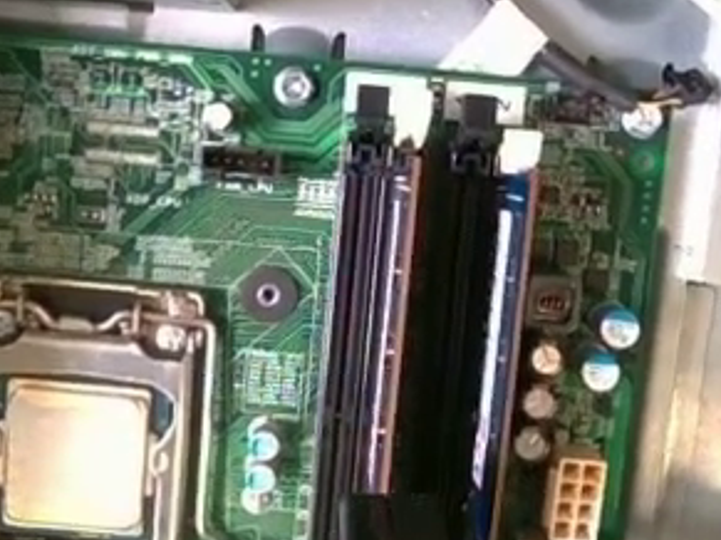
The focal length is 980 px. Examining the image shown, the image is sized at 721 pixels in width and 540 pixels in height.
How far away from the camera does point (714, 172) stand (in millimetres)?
213

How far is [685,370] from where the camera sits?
230 mm

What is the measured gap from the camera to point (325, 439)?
0.205 m

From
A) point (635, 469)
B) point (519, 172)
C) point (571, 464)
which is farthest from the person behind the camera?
point (635, 469)

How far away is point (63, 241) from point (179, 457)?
52 millimetres

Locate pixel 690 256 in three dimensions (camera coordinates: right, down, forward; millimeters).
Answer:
(72, -3, 217)

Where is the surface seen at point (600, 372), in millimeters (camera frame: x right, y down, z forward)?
(49, 21, 204)

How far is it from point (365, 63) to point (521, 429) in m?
0.082

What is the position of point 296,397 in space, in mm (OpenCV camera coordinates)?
(-14, 27, 211)

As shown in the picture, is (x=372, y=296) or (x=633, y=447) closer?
(x=372, y=296)

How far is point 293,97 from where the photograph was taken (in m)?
0.200

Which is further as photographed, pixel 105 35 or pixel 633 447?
pixel 633 447

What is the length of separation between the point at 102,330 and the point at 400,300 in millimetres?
63

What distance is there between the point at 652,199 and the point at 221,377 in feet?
0.323

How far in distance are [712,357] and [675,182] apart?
1.76 inches

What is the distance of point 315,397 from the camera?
8.29 inches

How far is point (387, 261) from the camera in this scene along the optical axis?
197 millimetres

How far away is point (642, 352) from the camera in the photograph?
0.731 feet

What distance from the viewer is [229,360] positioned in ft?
0.684

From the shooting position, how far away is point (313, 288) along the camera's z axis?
20.8 cm

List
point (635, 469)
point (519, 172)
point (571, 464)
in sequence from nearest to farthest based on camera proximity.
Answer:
point (519, 172), point (571, 464), point (635, 469)

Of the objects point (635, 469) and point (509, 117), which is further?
point (635, 469)

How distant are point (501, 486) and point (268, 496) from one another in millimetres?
50
